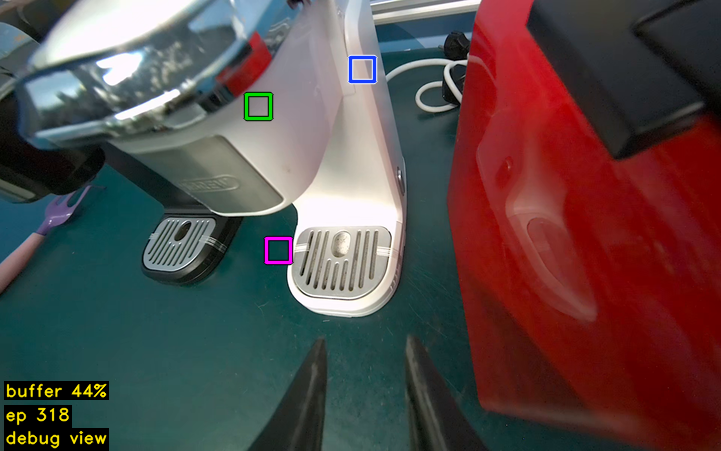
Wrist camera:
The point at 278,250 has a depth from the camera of 12.2 in.
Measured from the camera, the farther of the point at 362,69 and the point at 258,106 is the point at 362,69.
